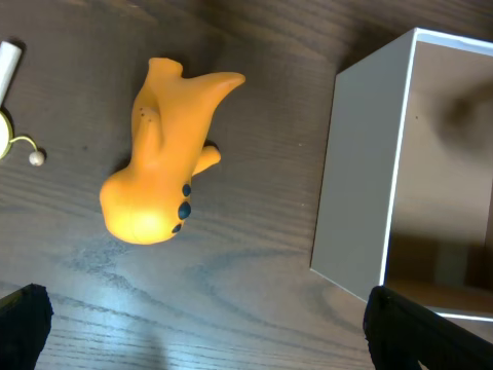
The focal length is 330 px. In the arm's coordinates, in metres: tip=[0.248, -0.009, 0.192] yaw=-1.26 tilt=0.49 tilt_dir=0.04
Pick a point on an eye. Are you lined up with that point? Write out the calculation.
Eye: at (185, 207)
Going straight down, the gripper lands at: (172, 234)
Error right in the image ≈ 0.009 m
Error up in the image ≈ 0.020 m
Image right, in the arm's axes = (cos(yaw), sin(yaw)) = (cos(-1.26), sin(-1.26)) = (0.306, -0.952)
Image up, in the arm's axes = (-sin(yaw), cos(yaw)) = (0.952, 0.306)
Move = error right × image right + error up × image up = 0.009 × (0.306, -0.952) + 0.020 × (0.952, 0.306) = (0.022, -0.002) m
Target = tip + move = (0.248, -0.009) + (0.022, -0.002) = (0.270, -0.011) m
Length of the move = √(0.022² + (-0.002)²) = 0.022 m
Lined up (within 0.02 m)? 0.022 ≥ 0.02, so no
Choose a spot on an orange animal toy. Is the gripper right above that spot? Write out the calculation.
Orange animal toy: at (146, 190)
Going straight down, the gripper lands at: (172, 234)
Error right in the image ≈ -0.019 m
Error up in the image ≈ 0.032 m
Image right, in the arm's axes = (cos(yaw), sin(yaw)) = (cos(-1.26), sin(-1.26)) = (0.306, -0.952)
Image up, in the arm's axes = (-sin(yaw), cos(yaw)) = (0.952, 0.306)
Move = error right × image right + error up × image up = -0.019 × (0.306, -0.952) + 0.032 × (0.952, 0.306) = (0.025, 0.028) m
Target = tip + move = (0.248, -0.009) + (0.025, 0.028) = (0.273, 0.019) m
Length of the move = √(0.025² + 0.028²) = 0.038 m
Lined up (within 0.02 m)? 0.038 ≥ 0.02, so no
